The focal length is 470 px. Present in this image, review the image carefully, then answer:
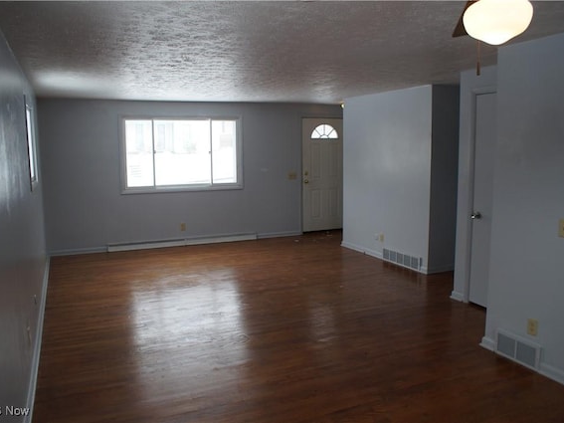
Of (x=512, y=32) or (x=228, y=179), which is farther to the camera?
(x=228, y=179)

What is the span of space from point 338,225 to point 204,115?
313 centimetres

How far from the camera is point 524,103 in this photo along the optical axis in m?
3.32

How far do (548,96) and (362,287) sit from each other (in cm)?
281

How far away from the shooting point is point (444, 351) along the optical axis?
361cm

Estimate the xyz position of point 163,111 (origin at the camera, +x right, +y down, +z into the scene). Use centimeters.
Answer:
(-183, -154, 739)

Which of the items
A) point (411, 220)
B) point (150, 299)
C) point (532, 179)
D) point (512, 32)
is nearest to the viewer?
point (512, 32)

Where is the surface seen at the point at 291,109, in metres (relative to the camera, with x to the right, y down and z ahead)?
(0.17, -1.74, 8.15)

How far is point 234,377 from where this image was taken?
323 cm

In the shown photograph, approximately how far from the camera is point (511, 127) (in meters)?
3.43

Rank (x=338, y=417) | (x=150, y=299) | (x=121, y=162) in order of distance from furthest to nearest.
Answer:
(x=121, y=162) → (x=150, y=299) → (x=338, y=417)

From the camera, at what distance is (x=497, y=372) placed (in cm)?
327

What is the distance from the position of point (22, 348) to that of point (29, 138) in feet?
7.67

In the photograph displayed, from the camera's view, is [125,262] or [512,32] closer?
[512,32]

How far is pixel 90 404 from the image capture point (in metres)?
2.92

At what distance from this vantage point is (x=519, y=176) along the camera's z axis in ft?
11.1

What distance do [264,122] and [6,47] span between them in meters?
5.20

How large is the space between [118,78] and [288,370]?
131 inches

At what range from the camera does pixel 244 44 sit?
3200mm

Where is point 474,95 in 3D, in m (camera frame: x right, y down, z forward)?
(1.83, -1.10, 4.45)

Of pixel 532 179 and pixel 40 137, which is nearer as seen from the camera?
pixel 532 179

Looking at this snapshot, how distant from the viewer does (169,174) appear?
7608 millimetres

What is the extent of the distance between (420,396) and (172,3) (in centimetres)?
266
